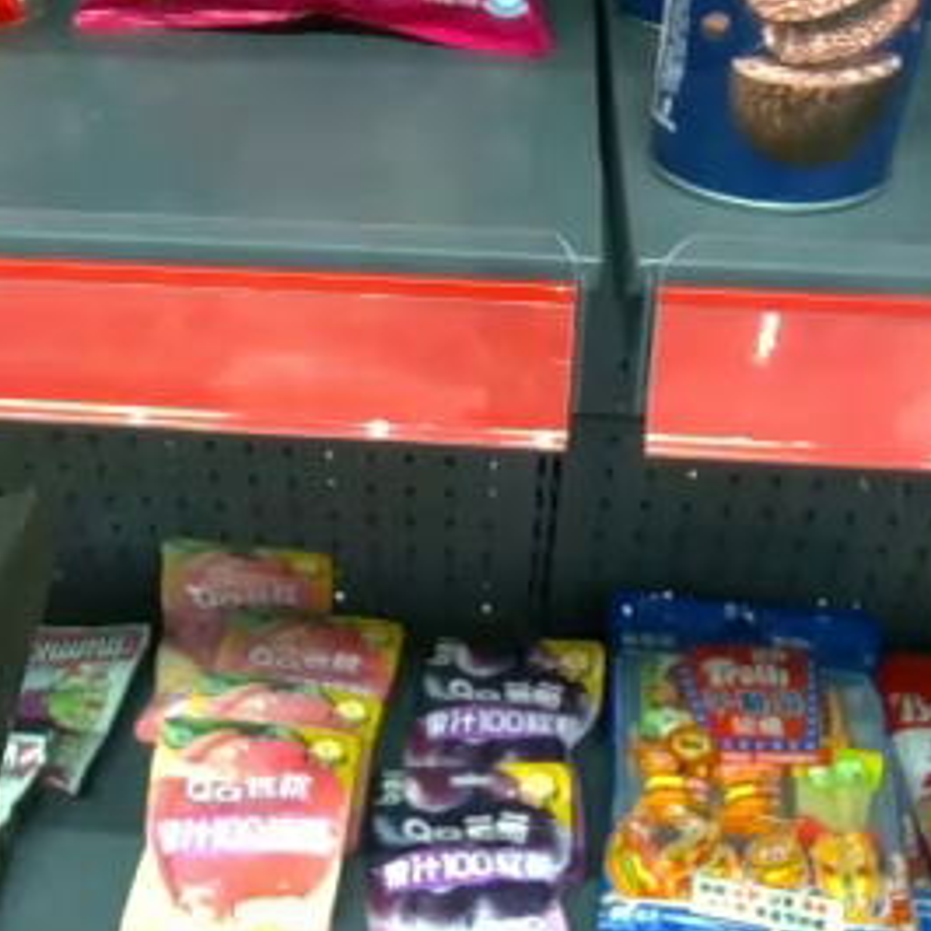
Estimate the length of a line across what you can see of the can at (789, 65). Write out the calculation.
Physical size ≈ 6.3 cm
Edges: (659, 49), (912, 80)
Apparent size = sqrt((912 - 659)^2 + (80 - 49)^2) = 255 px
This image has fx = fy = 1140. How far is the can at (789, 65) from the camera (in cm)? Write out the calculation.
Depth = focal length * physical size / apparent size = 1140 * 6.3 / 255 = 28.2 cm
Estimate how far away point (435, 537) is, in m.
0.721
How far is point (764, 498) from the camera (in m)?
0.678
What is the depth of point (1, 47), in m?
0.402
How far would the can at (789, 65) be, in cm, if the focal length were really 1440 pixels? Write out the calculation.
Depth = focal length * physical size / apparent size = 1440 * 6.3 / 255 = 35.6 cm
